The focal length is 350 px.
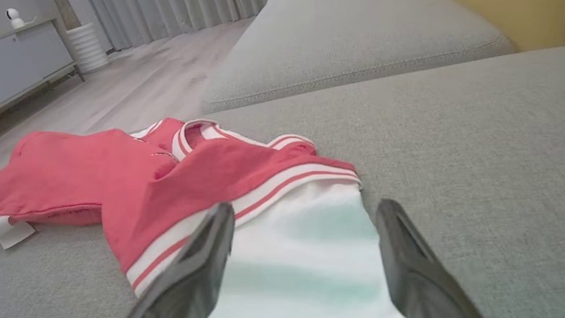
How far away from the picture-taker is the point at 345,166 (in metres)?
0.233

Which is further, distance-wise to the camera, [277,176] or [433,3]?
[433,3]

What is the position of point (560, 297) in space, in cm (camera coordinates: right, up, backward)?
(12.2, -6.0, -14.2)

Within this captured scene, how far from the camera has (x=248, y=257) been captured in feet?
0.645

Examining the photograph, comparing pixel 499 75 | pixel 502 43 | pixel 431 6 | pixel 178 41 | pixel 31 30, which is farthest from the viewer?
pixel 178 41

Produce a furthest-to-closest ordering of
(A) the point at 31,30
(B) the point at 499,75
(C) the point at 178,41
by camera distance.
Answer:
(C) the point at 178,41 → (A) the point at 31,30 → (B) the point at 499,75

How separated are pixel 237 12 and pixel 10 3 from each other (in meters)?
1.819

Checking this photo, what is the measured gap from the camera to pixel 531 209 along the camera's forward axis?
0.183 metres

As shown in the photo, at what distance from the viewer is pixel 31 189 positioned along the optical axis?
28.8 centimetres

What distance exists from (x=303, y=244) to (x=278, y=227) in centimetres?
2.0

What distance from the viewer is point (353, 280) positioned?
171mm

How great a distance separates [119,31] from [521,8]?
3952mm

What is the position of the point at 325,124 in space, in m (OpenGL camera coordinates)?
(0.039, 0.031, -0.322)

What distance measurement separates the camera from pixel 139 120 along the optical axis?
173.6 cm

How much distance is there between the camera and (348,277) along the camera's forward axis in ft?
0.567

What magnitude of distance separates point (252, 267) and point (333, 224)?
0.051m

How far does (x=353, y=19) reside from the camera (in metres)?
0.737

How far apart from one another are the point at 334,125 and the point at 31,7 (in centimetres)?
346.8

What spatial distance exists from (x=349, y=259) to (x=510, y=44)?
0.575m

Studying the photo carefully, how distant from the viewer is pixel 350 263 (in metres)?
0.178

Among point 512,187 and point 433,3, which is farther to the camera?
point 433,3

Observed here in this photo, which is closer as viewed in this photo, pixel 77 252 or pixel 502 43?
pixel 77 252

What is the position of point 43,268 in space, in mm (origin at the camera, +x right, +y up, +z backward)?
(-169, -77, -250)
